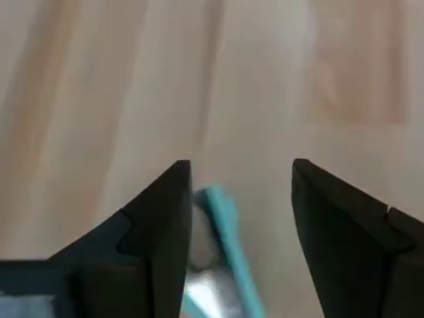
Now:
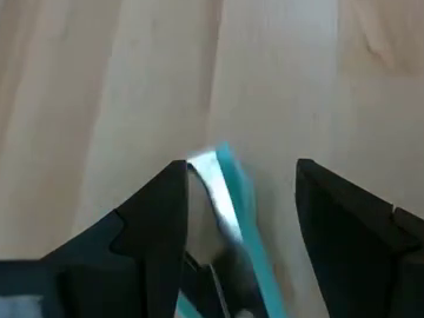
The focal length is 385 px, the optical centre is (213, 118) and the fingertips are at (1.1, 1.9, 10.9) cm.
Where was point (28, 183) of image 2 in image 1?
[57, 196]
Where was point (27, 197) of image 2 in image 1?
[56, 208]
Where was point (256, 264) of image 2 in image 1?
[241, 280]
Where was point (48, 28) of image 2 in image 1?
[74, 70]
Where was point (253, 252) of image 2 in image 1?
[239, 270]
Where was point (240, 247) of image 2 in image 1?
[228, 265]
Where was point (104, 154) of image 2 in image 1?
[119, 176]
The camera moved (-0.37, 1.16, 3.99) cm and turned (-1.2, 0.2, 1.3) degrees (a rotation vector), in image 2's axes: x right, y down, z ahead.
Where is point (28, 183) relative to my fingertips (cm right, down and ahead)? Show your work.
In image 1: (57, 196)
Lens distortion: small
With the camera's turn undone = (57, 196) rotated by (1.2, -0.2, -1.3) degrees = (58, 191)
Disparity in x = 58 - 28 = 30 px
Pixels from centre = 58 - 213 = -155 px
Depth = (focal length · move right - pixels from centre · move ahead) / disparity = (385 · (-0.37) - (-155) · 3.99) / 30 = (-142.45 - (-618.45)) / 30 = 476 / 30 = 15.9 cm
Right of the camera = (x - centre x) · depth / focal length = (28 - 213) · 15.9 / 385 = -7.6 cm
Down from the camera = (y - centre y) · depth / focal length = (183 - 118) · 15.9 / 385 = 2.7 cm
From the fingertips = (right, down, depth) - fingertips = (-7.6, 2.7, 15.9) - (1.1, 1.9, 10.9) = (-8.7, 0.8, 5.0) cm
Between the fingers? no
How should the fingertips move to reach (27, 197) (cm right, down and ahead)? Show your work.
In image 1: (56, 208)
Lens distortion: small
With the camera's turn undone = (56, 208) rotated by (1.2, -0.2, -1.3) degrees = (57, 203)
Disparity in x = 57 - 27 = 30 px
Pixels from centre = 57 - 213 = -156 px
Depth = (focal length · move right - pixels from centre · move ahead) / disparity = (385 · (-0.37) - (-156) · 3.99) / 30 = (-142.45 - (-622.44)) / 30 = 479.99 / 30 = 16.0 cm
Right of the camera = (x - centre x) · depth / focal length = (27 - 213) · 16.0 / 385 = -7.7 cm
Down from the camera = (y - centre y) · depth / focal length = (197 - 118) · 16.0 / 385 = 3.3 cm
From the fingertips = (right, down, depth) - fingertips = (-7.7, 3.3, 16.0) - (1.1, 1.9, 10.9) = (-8.8, 1.4, 5.1) cm
Between the fingers? no
